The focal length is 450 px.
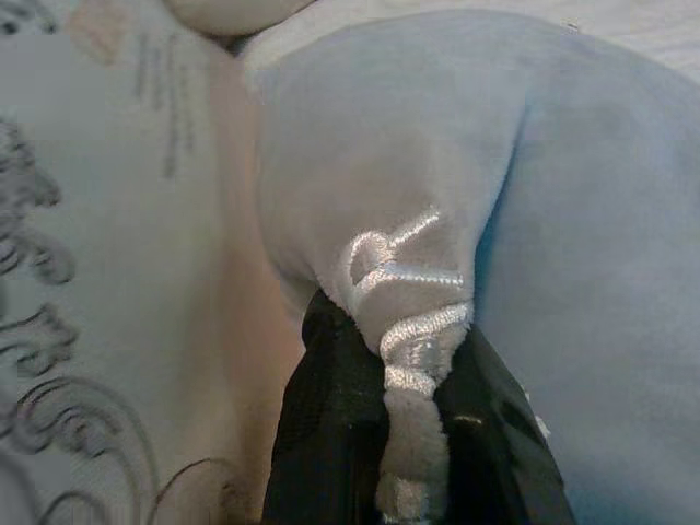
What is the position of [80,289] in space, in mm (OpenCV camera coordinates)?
(-103, 10, 167)

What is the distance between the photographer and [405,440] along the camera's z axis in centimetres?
6.0

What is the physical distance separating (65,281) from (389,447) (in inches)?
6.06

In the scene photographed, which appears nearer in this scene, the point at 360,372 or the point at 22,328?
the point at 360,372

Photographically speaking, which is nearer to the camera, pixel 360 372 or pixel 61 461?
pixel 360 372

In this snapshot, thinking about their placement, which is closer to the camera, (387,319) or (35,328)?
(387,319)

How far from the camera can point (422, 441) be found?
0.059 meters

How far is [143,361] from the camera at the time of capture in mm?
168

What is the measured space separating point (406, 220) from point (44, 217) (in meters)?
0.164

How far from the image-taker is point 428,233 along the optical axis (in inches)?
2.90

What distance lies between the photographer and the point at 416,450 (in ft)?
0.196

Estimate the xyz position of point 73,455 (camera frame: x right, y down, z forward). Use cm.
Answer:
(-8.4, 5.8, 13.4)

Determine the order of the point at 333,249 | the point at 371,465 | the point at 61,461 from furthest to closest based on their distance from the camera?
the point at 61,461, the point at 333,249, the point at 371,465

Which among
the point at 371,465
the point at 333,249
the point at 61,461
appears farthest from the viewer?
the point at 61,461

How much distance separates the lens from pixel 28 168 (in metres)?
0.183

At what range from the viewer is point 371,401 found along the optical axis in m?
0.060

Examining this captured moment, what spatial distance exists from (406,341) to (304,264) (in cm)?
3.5

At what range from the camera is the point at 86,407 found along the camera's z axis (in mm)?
143

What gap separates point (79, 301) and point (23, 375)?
3.5 centimetres

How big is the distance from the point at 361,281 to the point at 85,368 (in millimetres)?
125

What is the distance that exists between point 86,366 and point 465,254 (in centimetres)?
13.8

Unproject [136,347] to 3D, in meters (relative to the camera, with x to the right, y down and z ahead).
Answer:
(-0.082, 0.032, 0.169)

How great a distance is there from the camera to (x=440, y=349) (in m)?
0.064
